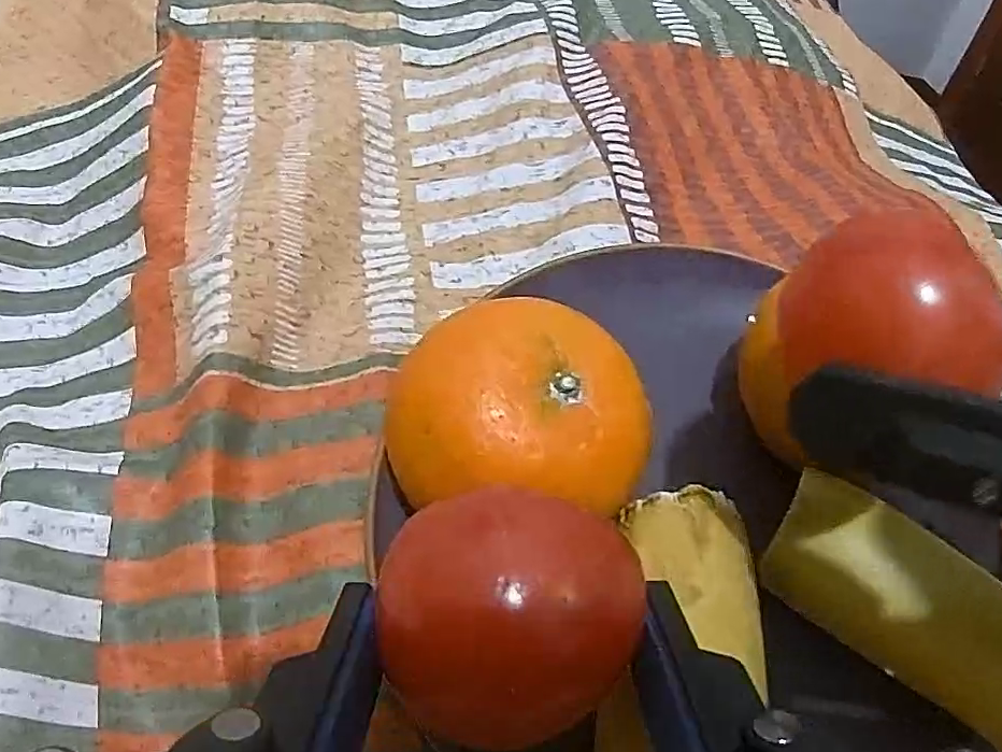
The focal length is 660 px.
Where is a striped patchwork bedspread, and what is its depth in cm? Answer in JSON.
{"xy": [52, 371], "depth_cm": 19.1}
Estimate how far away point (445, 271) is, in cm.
22.6
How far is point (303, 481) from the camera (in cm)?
17.0
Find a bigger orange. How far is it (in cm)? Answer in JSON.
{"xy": [517, 391], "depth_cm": 14.1}
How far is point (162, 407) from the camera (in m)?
0.18
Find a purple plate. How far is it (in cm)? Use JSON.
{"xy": [678, 308], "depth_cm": 20.4}
